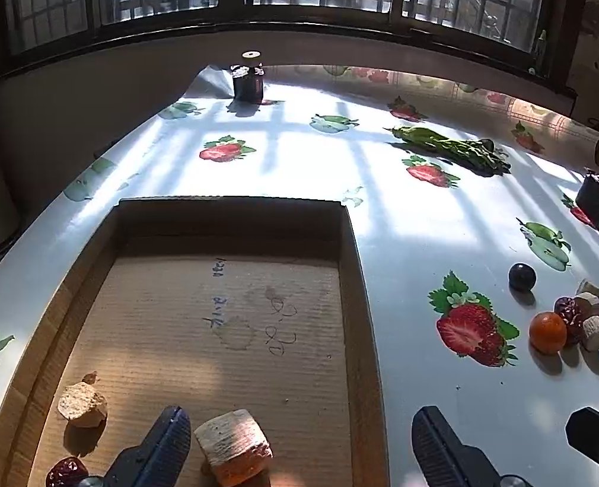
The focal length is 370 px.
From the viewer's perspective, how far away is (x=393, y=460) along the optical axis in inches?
6.71

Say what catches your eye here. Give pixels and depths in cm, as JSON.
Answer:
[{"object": "shallow cardboard tray", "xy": [366, 328], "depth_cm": 20.4}, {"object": "red date", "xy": [66, 474], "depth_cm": 13.2}]

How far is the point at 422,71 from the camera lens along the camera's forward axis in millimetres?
1180

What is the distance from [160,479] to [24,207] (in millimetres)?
2217

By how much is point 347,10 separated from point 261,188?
3.932ft

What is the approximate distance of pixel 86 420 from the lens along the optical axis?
163 mm

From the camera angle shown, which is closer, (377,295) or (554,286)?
(377,295)

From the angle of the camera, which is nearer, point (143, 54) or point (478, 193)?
point (478, 193)

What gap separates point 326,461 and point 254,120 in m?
0.52

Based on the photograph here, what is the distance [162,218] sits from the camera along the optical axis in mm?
305

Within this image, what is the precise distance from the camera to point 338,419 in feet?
0.62

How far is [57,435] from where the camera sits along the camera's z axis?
0.534 feet

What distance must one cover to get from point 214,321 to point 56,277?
16.5 cm

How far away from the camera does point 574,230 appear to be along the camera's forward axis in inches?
15.33

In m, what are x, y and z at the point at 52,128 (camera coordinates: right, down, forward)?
(-1.151, -0.608, 1.388)

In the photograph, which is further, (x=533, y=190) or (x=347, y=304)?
(x=533, y=190)

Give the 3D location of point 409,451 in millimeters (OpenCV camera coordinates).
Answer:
(63, 115, 175)

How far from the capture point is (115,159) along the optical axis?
0.42 metres
